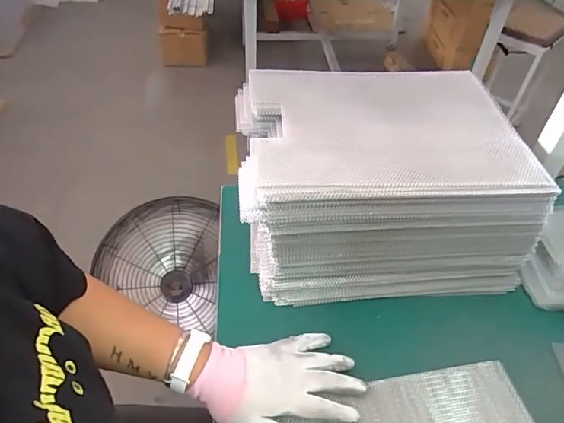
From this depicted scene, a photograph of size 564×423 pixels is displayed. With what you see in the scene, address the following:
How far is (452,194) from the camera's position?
48.4cm

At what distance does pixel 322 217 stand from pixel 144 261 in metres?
0.752

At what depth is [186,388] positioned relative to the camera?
45.1cm

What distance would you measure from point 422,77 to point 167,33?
2.143 meters

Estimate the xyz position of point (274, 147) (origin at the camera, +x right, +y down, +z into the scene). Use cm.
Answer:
(-0.9, -7.6, 52.7)

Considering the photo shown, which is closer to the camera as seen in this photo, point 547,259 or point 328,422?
point 328,422

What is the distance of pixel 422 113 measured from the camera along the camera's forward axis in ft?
1.890

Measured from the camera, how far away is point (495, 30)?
1687 millimetres

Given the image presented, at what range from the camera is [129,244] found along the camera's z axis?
44.32 inches

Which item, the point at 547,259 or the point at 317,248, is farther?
the point at 547,259

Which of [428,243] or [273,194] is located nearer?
[273,194]

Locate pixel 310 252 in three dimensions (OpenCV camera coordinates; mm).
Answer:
(34, 49, 523)

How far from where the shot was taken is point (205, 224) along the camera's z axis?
1140 millimetres

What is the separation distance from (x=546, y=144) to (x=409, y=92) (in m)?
0.183

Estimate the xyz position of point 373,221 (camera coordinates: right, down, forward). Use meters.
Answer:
(0.102, 0.011, 0.493)

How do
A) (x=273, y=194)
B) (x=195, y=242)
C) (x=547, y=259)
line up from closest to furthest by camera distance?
(x=273, y=194) < (x=547, y=259) < (x=195, y=242)

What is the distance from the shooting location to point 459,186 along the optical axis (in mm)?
482

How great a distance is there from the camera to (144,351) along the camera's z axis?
1.480 ft

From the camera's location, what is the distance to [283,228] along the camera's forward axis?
19.40 inches

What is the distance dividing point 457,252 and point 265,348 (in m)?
0.265

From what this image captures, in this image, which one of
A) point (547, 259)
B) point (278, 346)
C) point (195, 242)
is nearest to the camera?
point (278, 346)

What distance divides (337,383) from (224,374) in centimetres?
12.2

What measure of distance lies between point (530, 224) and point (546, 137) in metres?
0.119
